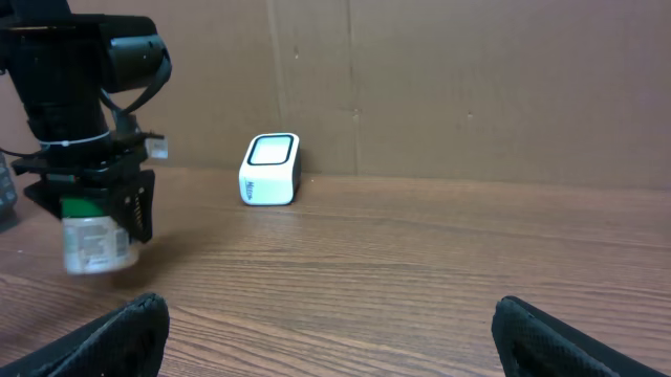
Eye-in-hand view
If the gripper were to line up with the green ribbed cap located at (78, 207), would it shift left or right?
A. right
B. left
B.
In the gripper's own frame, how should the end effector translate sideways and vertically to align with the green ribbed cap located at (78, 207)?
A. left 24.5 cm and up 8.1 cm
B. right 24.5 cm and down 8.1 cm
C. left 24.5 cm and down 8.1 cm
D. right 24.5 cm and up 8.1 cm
C.
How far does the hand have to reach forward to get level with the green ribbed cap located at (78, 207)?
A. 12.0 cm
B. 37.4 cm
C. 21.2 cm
C.
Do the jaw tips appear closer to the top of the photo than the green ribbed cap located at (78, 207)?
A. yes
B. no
B.
